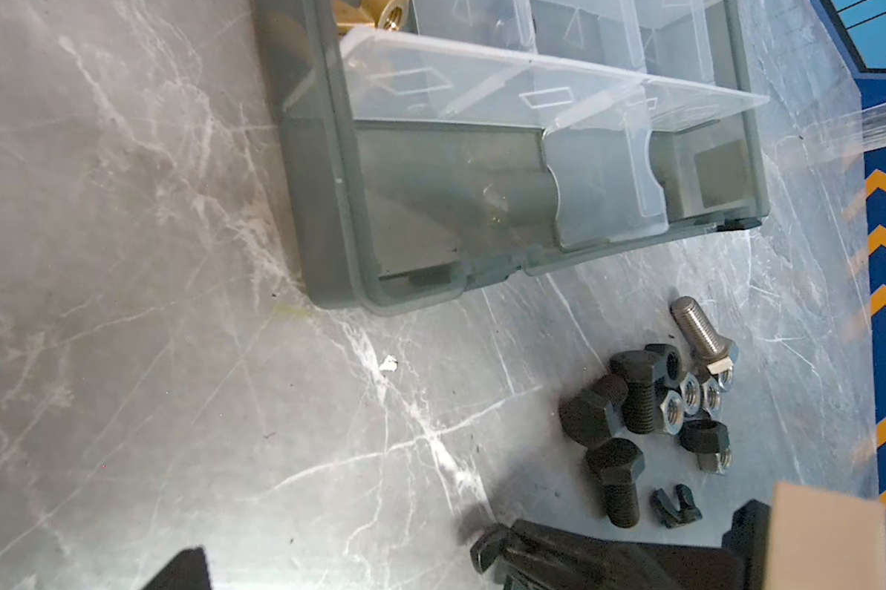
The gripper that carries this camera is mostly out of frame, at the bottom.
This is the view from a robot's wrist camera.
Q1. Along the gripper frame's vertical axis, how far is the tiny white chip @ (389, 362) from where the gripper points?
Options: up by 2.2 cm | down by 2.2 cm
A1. down by 2.2 cm

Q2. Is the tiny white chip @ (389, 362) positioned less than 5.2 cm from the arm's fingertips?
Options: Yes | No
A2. No

